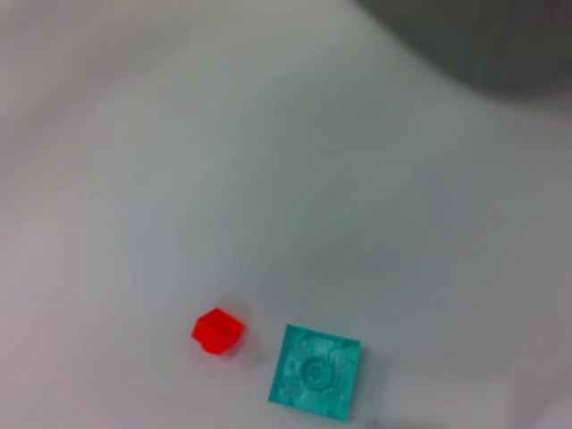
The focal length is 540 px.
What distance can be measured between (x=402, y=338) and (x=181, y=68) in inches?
7.20

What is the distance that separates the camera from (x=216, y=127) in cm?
28.0

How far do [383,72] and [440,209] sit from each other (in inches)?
3.16

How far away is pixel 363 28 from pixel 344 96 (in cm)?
4.2

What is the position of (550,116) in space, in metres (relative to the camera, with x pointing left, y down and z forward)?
(-0.122, -0.047, 0.257)

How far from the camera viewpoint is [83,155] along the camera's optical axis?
285mm

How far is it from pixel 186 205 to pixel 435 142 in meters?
0.12

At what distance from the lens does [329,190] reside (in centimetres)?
25.8

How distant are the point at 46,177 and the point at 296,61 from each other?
143 millimetres

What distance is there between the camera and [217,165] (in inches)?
10.70

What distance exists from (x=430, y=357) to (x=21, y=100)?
25.3 cm

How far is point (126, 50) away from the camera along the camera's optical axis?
12.06 inches

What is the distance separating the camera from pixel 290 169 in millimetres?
265

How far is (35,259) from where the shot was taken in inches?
10.51

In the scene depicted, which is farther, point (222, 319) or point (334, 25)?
point (334, 25)

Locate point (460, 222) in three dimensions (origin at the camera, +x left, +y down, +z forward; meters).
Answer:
(-0.076, 0.003, 0.244)

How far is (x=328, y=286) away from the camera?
0.791 ft

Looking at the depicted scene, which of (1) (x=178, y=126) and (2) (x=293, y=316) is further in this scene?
(1) (x=178, y=126)

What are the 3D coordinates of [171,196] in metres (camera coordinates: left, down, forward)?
(0.060, -0.010, 0.269)

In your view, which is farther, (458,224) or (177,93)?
(177,93)

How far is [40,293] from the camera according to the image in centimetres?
26.0
